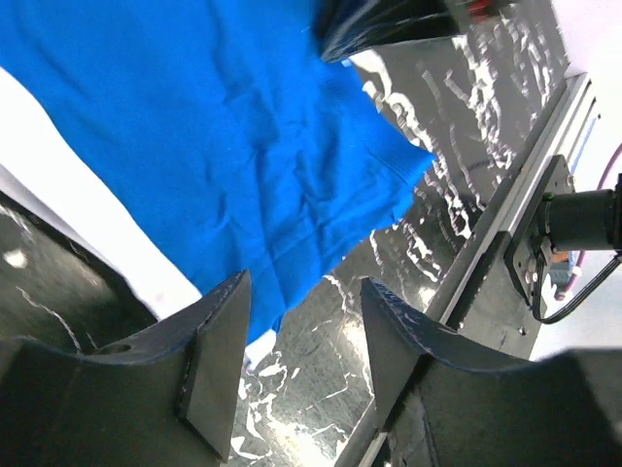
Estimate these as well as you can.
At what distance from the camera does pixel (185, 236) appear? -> 16.8 cm, roughly.
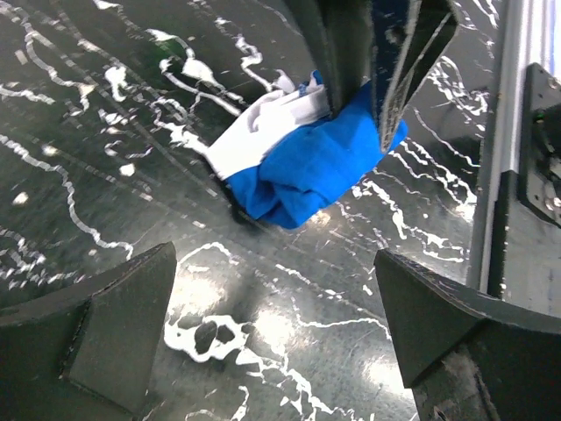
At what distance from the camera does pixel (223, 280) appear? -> 18.9 cm, roughly.
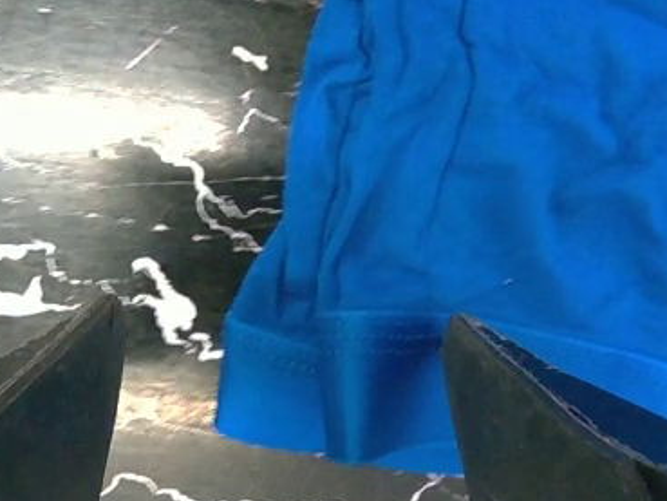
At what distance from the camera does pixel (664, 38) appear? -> 15.1 cm, roughly.
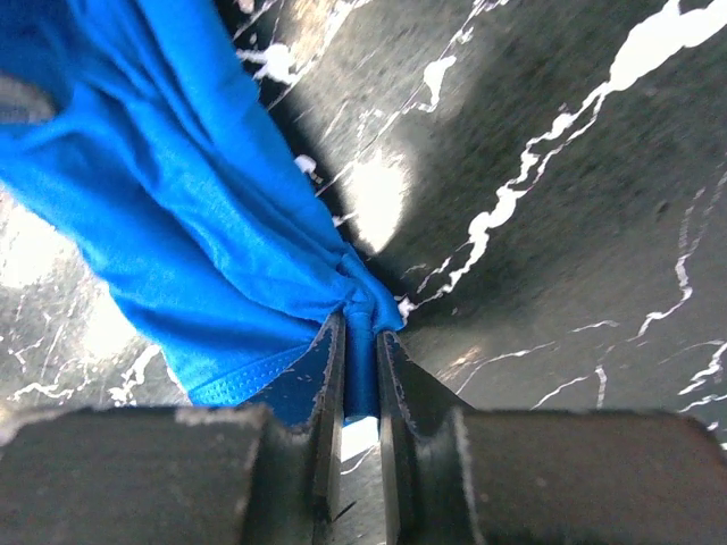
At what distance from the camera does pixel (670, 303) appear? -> 12.6 cm, roughly.
